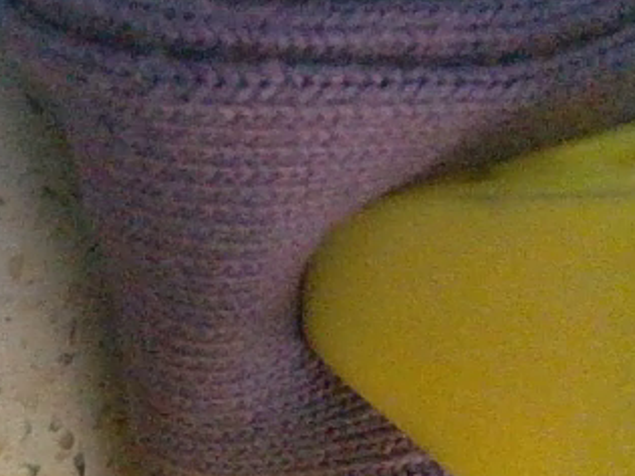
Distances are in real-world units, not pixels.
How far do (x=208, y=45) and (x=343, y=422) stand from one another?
0.042 meters

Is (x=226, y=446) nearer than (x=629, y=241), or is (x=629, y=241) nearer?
(x=629, y=241)

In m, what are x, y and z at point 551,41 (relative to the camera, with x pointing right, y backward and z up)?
(0.019, -0.067, 0.016)

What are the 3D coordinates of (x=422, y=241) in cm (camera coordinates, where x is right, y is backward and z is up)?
(0.8, -6.6, 0.0)

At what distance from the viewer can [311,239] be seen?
7.1 cm

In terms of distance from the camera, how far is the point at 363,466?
82 mm

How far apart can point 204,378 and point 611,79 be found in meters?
0.045

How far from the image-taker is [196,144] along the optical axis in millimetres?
61

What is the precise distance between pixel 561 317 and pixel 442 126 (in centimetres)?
1.8

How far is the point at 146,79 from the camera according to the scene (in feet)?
0.191

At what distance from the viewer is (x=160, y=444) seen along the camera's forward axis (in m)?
0.080

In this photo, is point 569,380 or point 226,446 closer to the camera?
point 569,380

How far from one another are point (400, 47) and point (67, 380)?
50 mm

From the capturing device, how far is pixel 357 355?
0.241 feet

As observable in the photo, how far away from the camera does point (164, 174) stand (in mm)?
63

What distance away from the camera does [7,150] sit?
0.239 feet

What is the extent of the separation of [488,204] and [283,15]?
22 mm

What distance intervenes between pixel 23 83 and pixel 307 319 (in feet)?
0.118

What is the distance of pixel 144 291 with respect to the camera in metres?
0.070

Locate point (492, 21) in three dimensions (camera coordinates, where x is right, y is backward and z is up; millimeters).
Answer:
(14, -65, 17)
